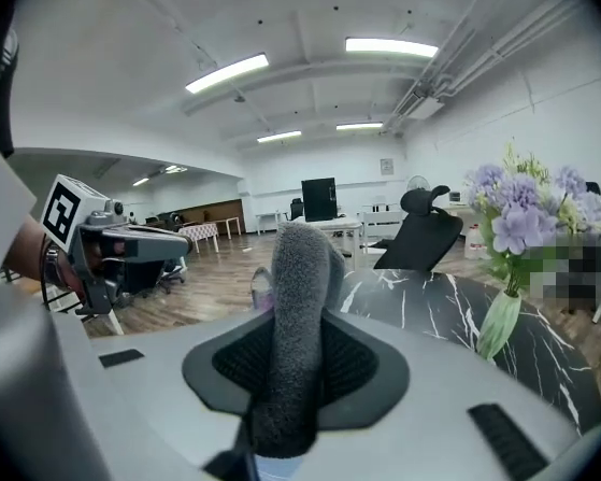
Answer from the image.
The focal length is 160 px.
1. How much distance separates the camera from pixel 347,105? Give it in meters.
3.354
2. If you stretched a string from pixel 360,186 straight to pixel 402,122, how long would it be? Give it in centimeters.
244.6
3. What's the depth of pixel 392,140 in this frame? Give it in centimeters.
439.9
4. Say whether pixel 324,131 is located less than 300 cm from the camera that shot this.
Nope
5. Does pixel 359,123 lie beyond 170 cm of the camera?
Yep
